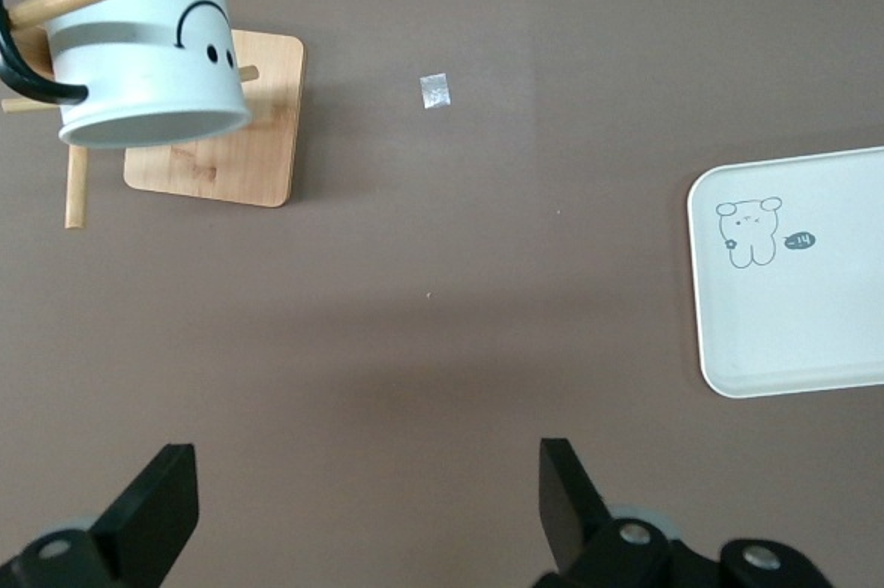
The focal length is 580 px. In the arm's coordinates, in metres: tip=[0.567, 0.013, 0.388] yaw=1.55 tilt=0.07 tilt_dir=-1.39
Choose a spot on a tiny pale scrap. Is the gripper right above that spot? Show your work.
Tiny pale scrap: at (434, 92)
Going straight down, the gripper lands at: (425, 258)
Gap right in the image: about 0.010 m
Gap up in the image: about 0.155 m
Image right, in the arm's axes = (cos(yaw), sin(yaw)) = (cos(1.55), sin(1.55)) = (0.021, 1.000)
Image up, in the arm's axes = (-sin(yaw), cos(yaw)) = (-1.000, 0.021)
Move = gap right * image right + gap up * image up = 0.010 * (0.021, 1.000) + 0.155 * (-1.000, 0.021) = (-0.155, 0.013) m
New position = tip + move = (0.567, 0.013) + (-0.155, 0.013) = (0.412, 0.026) m
Distance to move = sqrt((-0.155)^2 + 0.013^2) = 0.156 m
Lined up (within 0.02 m)? 0.156 >= 0.02, so no
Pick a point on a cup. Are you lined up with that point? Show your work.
Cup: at (141, 39)
Going straight down, the gripper lands at: (425, 258)
Gap right in the image: about -0.113 m
Gap up in the image: about 0.141 m
Image right, in the arm's axes = (cos(yaw), sin(yaw)) = (cos(1.55), sin(1.55)) = (0.021, 1.000)
Image up, in the arm's axes = (-sin(yaw), cos(yaw)) = (-1.000, 0.021)
Move = gap right * image right + gap up * image up = -0.113 * (0.021, 1.000) + 0.141 * (-1.000, 0.021) = (-0.143, -0.110) m
New position = tip + move = (0.567, 0.013) + (-0.143, -0.110) = (0.424, -0.097) m
Distance to move = sqrt((-0.143)^2 + (-0.110)^2) = 0.180 m
Lined up (within 0.02 m)? 0.180 >= 0.02, so no
